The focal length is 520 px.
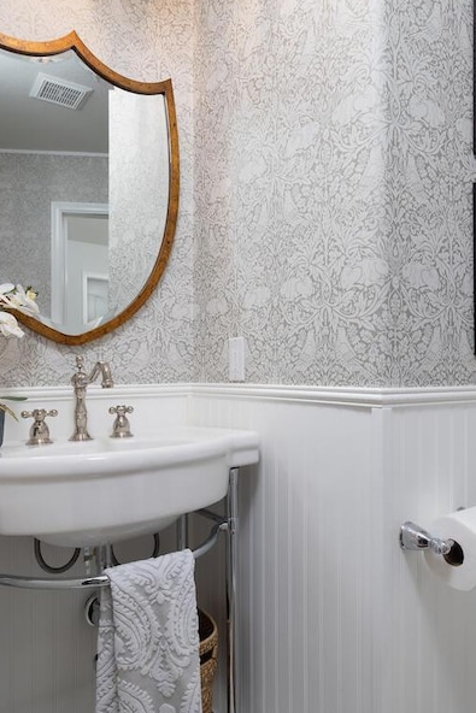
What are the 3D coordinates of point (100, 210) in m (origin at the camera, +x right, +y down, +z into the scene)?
(-0.37, -0.39, 1.40)

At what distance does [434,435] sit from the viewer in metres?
0.98

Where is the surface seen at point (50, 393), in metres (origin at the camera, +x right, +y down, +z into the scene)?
(-0.47, 0.09, 1.29)

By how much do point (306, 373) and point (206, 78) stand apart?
37.5 inches

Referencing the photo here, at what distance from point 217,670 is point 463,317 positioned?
3.61 ft

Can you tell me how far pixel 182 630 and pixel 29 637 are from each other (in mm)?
514

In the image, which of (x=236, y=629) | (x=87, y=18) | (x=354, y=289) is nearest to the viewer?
(x=354, y=289)

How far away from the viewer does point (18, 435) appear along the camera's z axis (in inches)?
49.6

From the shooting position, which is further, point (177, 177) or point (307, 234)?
point (177, 177)

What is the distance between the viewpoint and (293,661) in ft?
3.57

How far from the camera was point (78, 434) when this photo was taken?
1266mm

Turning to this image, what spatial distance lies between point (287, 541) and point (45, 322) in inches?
30.9

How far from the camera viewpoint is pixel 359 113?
37.7 inches

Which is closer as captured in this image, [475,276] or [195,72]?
[475,276]

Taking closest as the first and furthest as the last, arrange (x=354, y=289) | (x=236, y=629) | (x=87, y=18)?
(x=354, y=289), (x=236, y=629), (x=87, y=18)

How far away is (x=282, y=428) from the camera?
1.14 meters

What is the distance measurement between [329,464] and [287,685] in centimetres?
52

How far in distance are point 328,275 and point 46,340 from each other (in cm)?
73

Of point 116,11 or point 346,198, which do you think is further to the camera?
point 116,11

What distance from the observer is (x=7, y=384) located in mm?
1250

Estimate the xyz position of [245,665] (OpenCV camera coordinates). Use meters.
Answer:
(0.02, 0.77, 1.27)

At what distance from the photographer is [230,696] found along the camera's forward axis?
1.16 meters

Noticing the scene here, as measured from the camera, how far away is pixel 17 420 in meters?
1.25
